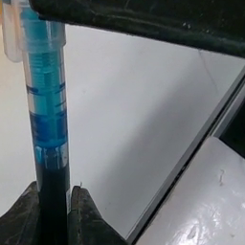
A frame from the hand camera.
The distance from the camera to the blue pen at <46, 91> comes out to 9.5cm.
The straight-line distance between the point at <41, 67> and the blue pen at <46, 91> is 0.7cm.
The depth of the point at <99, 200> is 38.8cm.
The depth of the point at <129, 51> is 49.2cm.
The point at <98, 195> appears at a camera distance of 39.0cm.
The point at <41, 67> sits 9.1cm from the camera.
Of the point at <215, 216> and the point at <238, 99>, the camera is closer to the point at <215, 216>.
